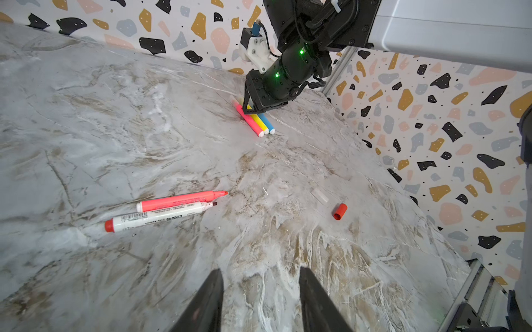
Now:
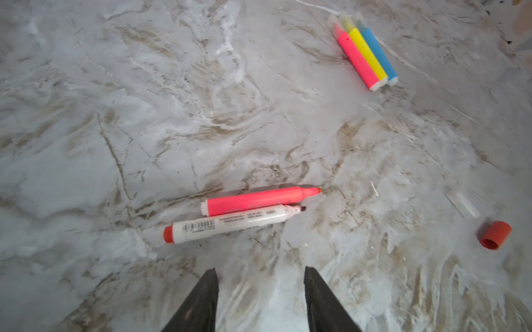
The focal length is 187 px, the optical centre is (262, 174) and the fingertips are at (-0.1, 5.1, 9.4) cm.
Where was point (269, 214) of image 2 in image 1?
[189, 206]
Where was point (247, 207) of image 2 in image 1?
[173, 205]
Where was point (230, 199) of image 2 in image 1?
[160, 200]
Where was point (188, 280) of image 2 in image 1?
[125, 259]
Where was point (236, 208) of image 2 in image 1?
[165, 206]
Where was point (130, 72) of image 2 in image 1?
[76, 123]
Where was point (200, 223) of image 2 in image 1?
[136, 214]
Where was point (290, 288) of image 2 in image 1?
[208, 256]
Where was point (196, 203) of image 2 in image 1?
[132, 206]
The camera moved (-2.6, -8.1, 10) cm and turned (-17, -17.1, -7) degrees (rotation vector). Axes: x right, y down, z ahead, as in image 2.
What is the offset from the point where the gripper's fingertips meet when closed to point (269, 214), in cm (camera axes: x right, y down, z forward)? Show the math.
In image 1: (189, 206)
Lens distortion: small
Without the rotation = (189, 206) rotated by (17, 17.1, 7) degrees = (249, 144)
Parallax in y = 144 − 214 = -70 px
Pixels from centre = 144 − 174 = -30 px
Depth = (focal length × move down − pixels from centre × move ahead) ÷ parallax = (187 × (-8.1) − (-30) × 10) ÷ (-70) = (-1514.7 − (-300)) ÷ (-70) = -1214.7 ÷ (-70) = 17.4 cm
Right of the camera ≈ 0.6 cm
Down from the camera ≈ 3.4 cm
From the fingertips = (right, down, depth) − fingertips = (0.6, 3.4, 17.4) − (-0.1, 5.1, 9.4) = (0.7, -1.7, 8.0) cm
Would the fingertips close on that exact spot? no
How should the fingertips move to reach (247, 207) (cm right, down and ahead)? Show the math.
In image 1: (173, 205)
Lens distortion: small
Without the rotation = (173, 205) rotated by (17, 17.1, 7) degrees = (235, 142)
Parallax in y = 142 − 207 = -65 px
Pixels from centre = 142 − 174 = -32 px
Depth = (focal length × move down − pixels from centre × move ahead) ÷ parallax = (187 × (-8.1) − (-32) × 10) ÷ (-65) = (-1514.7 − (-320)) ÷ (-65) = -1194.7 ÷ (-65) = 18.4 cm
Right of the camera ≈ -1.5 cm
Down from the camera ≈ 3.0 cm
From the fingertips = (right, down, depth) − fingertips = (-1.5, 3.0, 18.4) − (-0.1, 5.1, 9.4) = (-1.4, -2.1, 9.0) cm
Would the fingertips close on that exact spot? no
